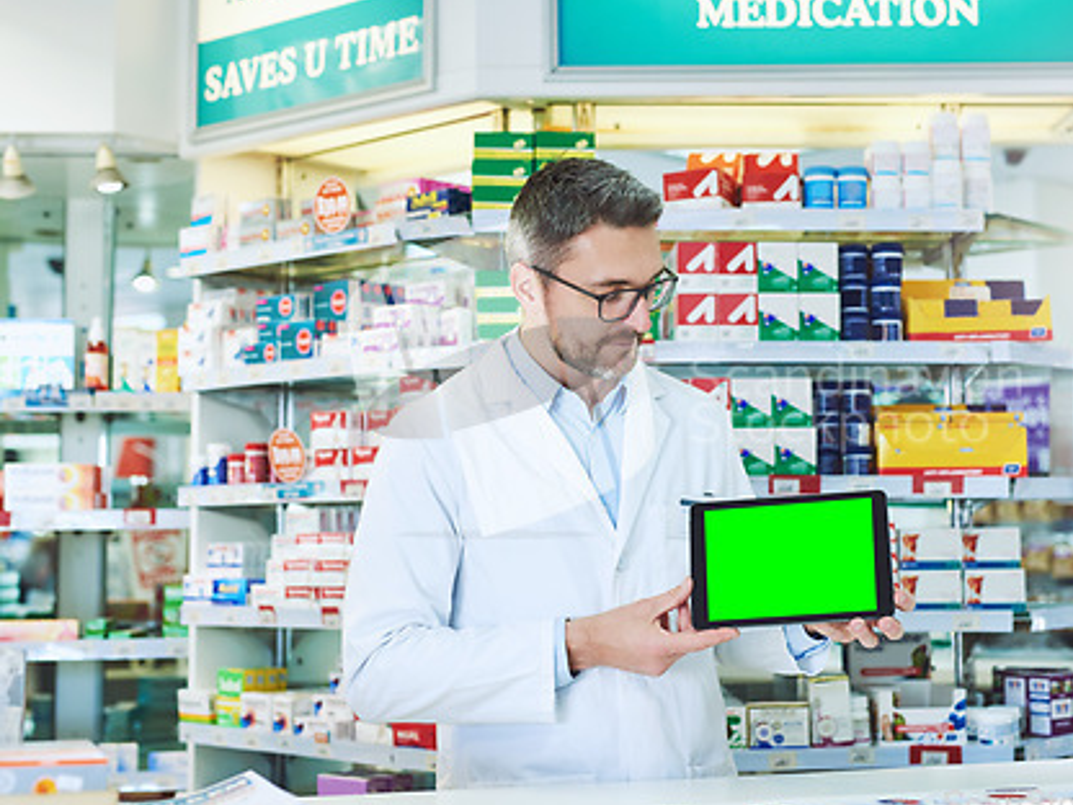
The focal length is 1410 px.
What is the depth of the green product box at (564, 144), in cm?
434.4
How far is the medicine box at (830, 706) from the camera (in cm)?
421.9
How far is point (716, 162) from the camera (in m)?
4.387
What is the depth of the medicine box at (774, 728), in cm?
418.8
